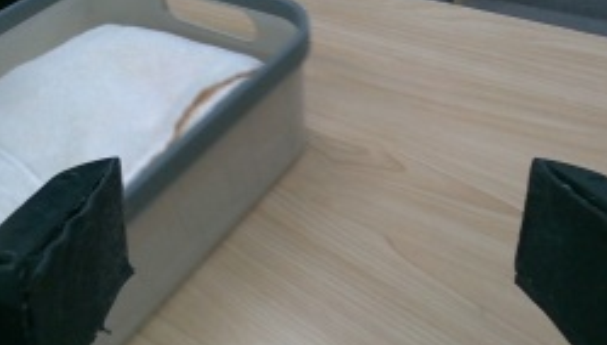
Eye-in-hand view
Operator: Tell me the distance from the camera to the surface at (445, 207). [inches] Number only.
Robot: 11.5
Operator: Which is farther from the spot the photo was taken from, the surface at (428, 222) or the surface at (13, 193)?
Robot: surface at (428, 222)
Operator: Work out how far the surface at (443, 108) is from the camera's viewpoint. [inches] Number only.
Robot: 13.7
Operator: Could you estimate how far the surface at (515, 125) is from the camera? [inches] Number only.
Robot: 13.0
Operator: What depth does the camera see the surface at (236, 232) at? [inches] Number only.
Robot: 11.5
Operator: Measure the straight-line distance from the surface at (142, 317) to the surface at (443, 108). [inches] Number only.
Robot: 8.8
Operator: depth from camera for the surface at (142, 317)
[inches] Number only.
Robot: 9.9
